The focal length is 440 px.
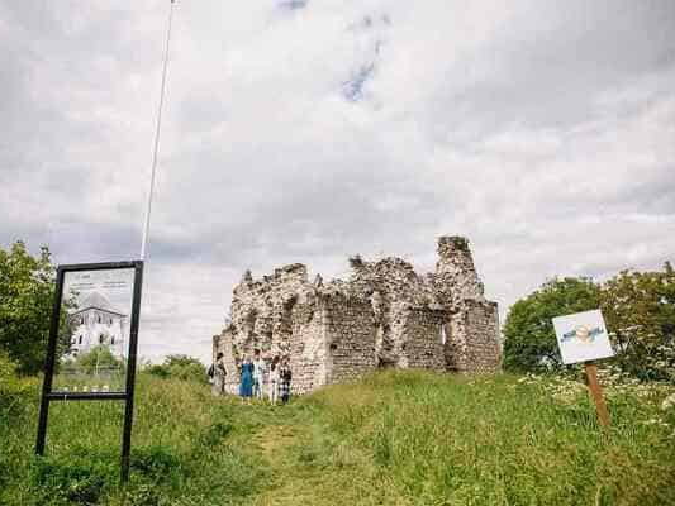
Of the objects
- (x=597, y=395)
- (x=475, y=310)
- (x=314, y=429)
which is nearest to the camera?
(x=597, y=395)

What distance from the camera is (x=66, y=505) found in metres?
4.50

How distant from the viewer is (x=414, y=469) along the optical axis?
517cm

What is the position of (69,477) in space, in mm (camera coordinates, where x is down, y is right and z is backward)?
(2513, -2997, -4856)

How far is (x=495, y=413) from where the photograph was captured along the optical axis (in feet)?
22.1

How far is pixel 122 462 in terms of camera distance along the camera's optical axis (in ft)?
17.5

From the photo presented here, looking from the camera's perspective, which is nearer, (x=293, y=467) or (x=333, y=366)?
(x=293, y=467)

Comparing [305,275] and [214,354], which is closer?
[305,275]

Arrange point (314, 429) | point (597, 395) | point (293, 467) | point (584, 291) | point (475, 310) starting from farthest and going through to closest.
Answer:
point (584, 291), point (475, 310), point (314, 429), point (293, 467), point (597, 395)

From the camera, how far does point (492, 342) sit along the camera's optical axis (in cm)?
2121

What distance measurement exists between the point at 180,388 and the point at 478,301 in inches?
566

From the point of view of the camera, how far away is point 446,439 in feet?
19.0

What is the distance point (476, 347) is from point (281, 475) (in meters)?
16.0

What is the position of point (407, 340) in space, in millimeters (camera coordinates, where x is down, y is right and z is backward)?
(3738, 2940, -18722)

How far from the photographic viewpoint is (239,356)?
21040 millimetres

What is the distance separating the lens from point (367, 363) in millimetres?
17840

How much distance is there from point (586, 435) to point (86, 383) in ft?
20.8

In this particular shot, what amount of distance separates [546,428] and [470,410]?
1574 mm

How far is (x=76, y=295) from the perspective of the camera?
6240 mm

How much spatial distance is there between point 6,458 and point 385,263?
630 inches

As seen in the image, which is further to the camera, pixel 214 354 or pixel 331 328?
pixel 214 354

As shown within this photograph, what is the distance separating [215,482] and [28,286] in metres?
18.6

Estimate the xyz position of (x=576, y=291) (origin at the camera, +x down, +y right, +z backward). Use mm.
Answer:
(3156, 19372, -36148)
